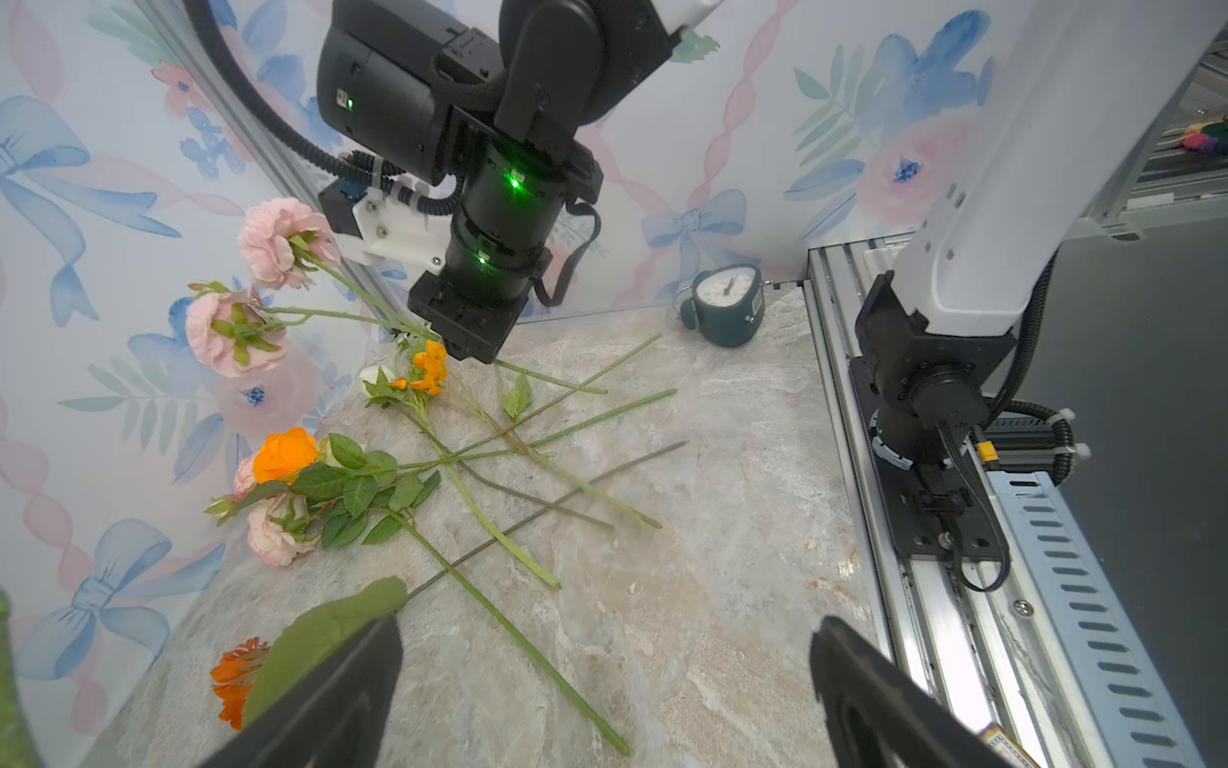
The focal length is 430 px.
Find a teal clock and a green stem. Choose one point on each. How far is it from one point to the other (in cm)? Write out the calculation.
Teal clock: pixel (723, 308), depth ~ 48.9 cm
Green stem: pixel (522, 641), depth ~ 36.1 cm
Offset across the image ~ 35.0 cm
Depth offset = 48.9 - 36.1 = 12.8 cm
Total distance = sqrt(offset across the image**2 + depth offset**2) = sqrt(35.0**2 + 12.8**2) = 37.3 cm
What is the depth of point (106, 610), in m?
0.45
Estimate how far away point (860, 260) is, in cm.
55.3
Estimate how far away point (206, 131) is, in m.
0.55
